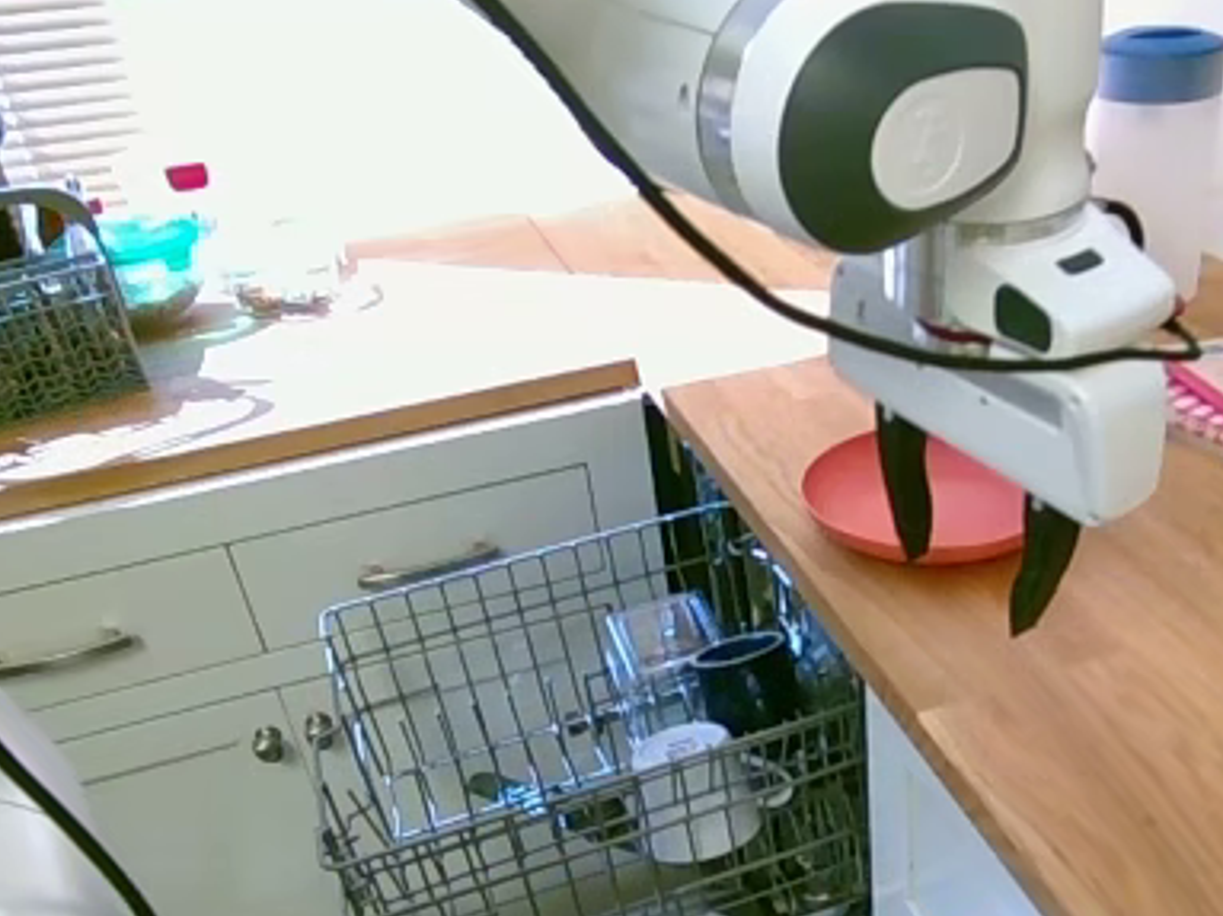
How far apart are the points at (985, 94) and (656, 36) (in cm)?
12.7
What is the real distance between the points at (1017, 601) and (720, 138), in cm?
28.5
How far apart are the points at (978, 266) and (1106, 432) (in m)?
0.087
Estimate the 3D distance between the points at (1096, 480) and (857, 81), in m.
0.202
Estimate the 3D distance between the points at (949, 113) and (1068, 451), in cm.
16.6
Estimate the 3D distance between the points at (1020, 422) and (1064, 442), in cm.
2.8
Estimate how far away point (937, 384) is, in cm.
60.2
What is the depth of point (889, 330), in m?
0.616
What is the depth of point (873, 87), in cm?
41.1
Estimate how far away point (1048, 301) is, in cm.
49.8
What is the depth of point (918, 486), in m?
0.673
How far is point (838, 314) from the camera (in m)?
0.647
